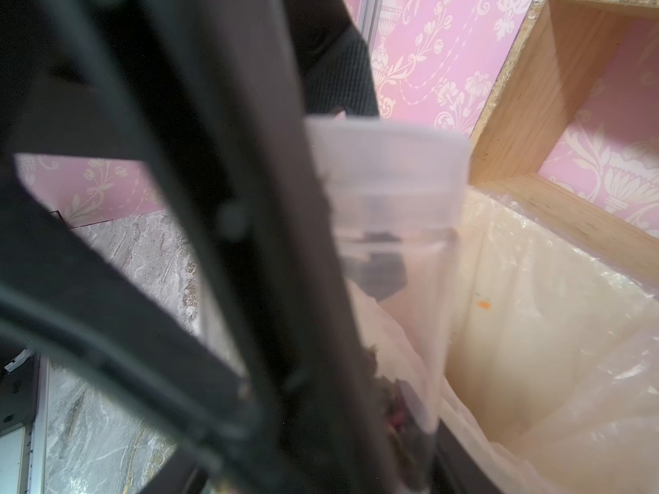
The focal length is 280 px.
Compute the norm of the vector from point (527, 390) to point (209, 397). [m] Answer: 0.340 metres
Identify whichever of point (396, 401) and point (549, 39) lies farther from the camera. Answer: Point (549, 39)
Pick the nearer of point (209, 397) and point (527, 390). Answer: Point (209, 397)
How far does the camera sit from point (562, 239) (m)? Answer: 0.250 metres
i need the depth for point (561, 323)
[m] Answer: 0.257 metres
